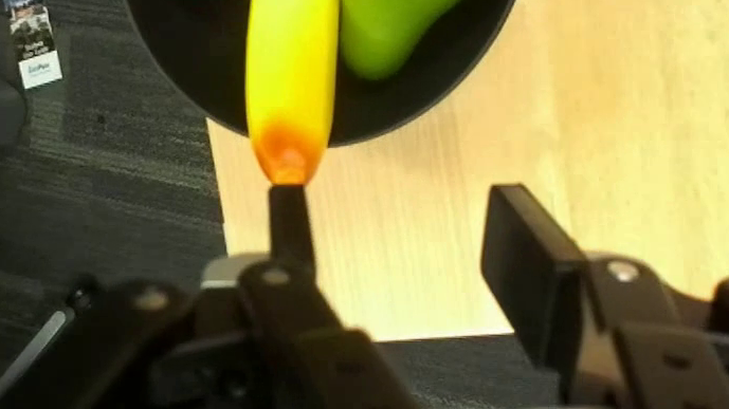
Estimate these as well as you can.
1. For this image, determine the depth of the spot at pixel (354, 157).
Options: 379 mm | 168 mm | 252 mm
379 mm
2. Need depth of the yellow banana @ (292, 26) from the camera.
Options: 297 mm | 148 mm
297 mm
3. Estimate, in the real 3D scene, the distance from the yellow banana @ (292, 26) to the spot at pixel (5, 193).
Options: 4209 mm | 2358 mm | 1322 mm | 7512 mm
1322 mm
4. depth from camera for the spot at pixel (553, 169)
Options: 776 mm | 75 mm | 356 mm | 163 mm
356 mm
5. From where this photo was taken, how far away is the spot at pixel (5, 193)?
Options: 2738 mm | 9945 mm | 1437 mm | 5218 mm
1437 mm
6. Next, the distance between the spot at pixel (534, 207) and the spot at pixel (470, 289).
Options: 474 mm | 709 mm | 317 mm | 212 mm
212 mm
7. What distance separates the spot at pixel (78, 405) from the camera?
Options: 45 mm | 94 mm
94 mm
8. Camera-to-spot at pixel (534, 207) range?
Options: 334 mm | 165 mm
165 mm
